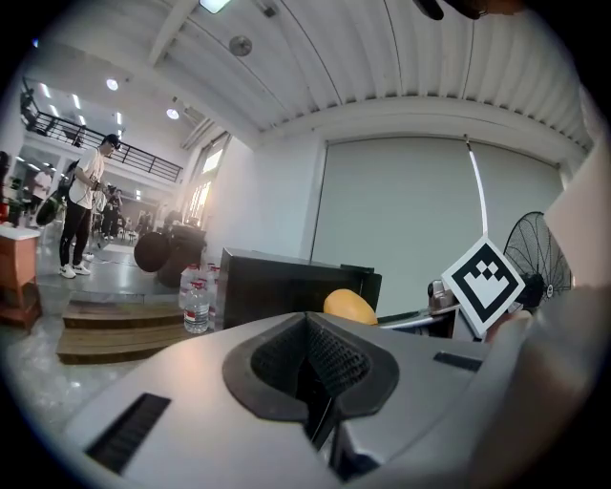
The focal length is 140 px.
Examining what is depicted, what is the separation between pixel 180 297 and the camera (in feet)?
4.498

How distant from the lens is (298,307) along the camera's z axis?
33.8cm

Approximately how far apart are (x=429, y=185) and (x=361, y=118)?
3.936ft

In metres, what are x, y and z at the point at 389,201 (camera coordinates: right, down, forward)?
(0.936, -0.449, 1.441)

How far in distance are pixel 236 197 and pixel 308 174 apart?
1.459m

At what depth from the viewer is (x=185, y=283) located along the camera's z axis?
1.349 metres

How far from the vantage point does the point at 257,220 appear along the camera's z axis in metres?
2.004

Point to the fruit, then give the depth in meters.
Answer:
[350,308], 0.169 meters

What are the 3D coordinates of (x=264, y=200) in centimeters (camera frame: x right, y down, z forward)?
(-56.8, -61.1, 200.3)

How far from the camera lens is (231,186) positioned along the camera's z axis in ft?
8.451

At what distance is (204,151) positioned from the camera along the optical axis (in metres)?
5.572

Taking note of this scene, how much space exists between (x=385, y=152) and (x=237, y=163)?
2735 mm

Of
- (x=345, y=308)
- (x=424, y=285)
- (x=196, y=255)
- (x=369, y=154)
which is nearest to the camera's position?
(x=345, y=308)

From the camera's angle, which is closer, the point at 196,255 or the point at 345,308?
the point at 345,308

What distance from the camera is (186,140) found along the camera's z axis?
518.2 centimetres

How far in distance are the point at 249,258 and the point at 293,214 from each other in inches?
58.24

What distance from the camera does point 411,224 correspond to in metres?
1.295

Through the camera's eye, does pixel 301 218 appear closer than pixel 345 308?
No
